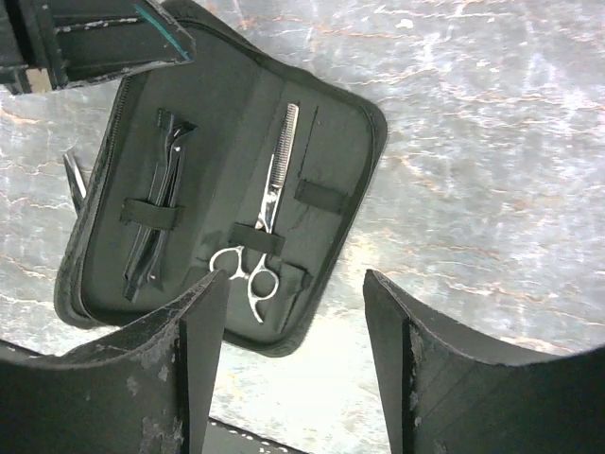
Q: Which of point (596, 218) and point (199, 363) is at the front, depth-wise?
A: Point (199, 363).
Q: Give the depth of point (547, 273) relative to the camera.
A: 11.4 inches.
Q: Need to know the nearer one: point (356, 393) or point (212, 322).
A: Point (212, 322).
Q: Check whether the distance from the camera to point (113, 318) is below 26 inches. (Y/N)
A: Y.
